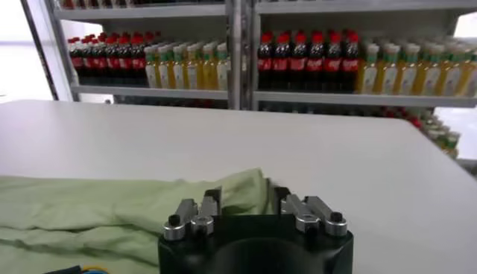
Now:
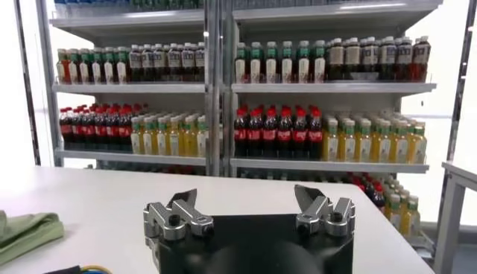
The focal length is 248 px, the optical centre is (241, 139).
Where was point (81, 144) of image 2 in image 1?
[95, 78]
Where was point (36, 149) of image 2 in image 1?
[51, 84]
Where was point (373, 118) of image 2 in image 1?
[422, 43]
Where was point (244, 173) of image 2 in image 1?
[266, 107]
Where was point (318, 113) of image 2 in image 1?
[356, 38]
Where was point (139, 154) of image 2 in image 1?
[156, 88]
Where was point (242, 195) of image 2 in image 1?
[276, 132]
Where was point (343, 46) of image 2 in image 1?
out of view
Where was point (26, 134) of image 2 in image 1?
[38, 68]
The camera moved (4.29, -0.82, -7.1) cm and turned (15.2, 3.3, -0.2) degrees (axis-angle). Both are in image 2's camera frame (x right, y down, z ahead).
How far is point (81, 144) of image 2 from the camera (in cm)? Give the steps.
Same point in image 1: (95, 78)
Lens distortion: small
Without the rotation = (95, 78) rotated by (-15.2, -3.3, 0.2) degrees = (80, 144)
Disparity in x = 80 − 81 = -1 px, too small to triangulate
Estimated depth ≈ 135.2 cm
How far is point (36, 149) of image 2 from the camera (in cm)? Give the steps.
Same point in image 1: (51, 84)
Lens distortion: small
Without the rotation = (51, 84) rotated by (-15.2, -3.3, 0.2) degrees = (32, 149)
Disparity in x = 32 − 36 = -4 px, too small to triangulate
Estimated depth ≈ 127.6 cm
